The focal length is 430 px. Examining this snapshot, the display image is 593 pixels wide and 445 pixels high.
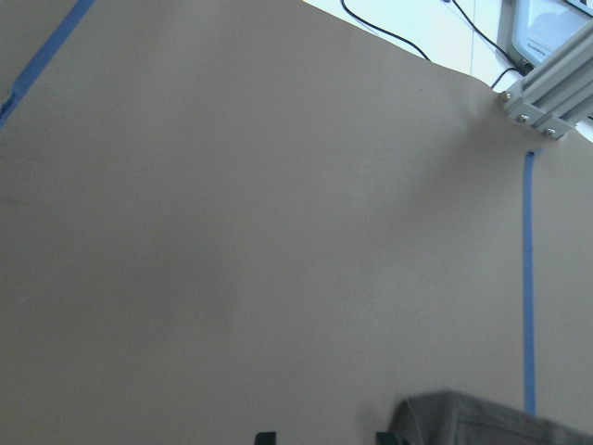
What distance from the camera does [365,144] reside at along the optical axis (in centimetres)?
36.1

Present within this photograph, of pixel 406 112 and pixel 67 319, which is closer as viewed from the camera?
pixel 67 319

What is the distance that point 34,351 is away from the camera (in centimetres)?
22.7

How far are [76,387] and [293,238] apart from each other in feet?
0.514

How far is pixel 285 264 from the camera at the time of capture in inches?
11.56

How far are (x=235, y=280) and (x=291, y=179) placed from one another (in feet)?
0.295

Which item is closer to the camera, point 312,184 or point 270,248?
point 270,248

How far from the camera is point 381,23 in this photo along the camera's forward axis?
56.2 centimetres

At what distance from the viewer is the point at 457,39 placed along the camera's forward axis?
1.991 ft

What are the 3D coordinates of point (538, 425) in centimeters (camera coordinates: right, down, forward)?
(18.0, 14.9, 31.9)

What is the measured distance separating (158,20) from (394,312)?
0.287 meters

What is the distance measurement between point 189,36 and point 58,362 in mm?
253

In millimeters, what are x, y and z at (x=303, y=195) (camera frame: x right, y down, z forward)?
(5, -22, 321)

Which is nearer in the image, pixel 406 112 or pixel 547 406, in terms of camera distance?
pixel 547 406

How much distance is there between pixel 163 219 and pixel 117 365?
9.1 centimetres

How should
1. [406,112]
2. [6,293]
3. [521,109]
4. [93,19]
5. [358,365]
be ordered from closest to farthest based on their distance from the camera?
[6,293] < [358,365] < [93,19] < [406,112] < [521,109]

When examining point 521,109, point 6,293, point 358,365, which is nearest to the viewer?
point 6,293

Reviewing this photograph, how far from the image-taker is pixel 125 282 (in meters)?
0.255

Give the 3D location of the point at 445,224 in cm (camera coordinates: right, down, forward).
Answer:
(12.2, 0.0, 35.6)

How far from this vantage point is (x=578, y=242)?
409 millimetres

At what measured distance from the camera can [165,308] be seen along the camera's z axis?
0.843 ft

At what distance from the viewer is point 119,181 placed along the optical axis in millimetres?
277

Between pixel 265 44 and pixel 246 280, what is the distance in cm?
20.9
